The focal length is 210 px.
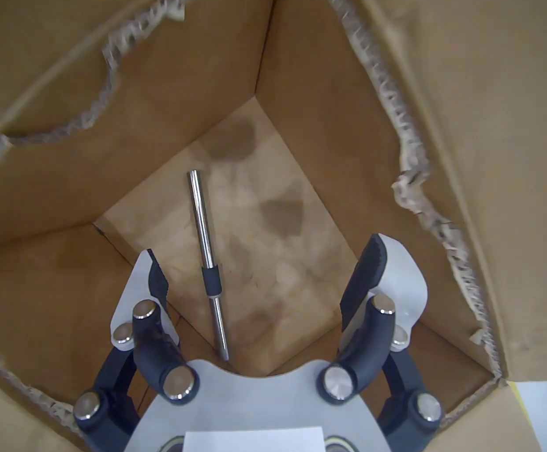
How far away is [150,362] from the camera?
0.061 meters

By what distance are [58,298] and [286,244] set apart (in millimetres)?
202

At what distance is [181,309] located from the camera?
0.245 meters

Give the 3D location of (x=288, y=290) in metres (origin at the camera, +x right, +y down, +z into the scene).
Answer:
(0.018, 0.084, 0.266)

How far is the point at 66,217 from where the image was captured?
0.160 meters

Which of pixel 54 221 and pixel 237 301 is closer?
pixel 54 221

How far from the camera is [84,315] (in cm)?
14.0

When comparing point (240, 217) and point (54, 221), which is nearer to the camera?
point (54, 221)

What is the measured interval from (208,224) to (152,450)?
0.660 ft

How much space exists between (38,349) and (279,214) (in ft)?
0.696

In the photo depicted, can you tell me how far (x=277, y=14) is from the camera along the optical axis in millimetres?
119

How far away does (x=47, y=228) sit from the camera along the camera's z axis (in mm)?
150

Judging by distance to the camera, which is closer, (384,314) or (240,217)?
(384,314)

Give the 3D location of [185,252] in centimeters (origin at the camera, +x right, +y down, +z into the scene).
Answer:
(-10.0, 3.3, 23.7)

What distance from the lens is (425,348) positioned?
19.8cm

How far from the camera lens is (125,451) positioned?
0.161 feet

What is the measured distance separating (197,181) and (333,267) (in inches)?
7.47

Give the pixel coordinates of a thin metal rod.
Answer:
[205,255]
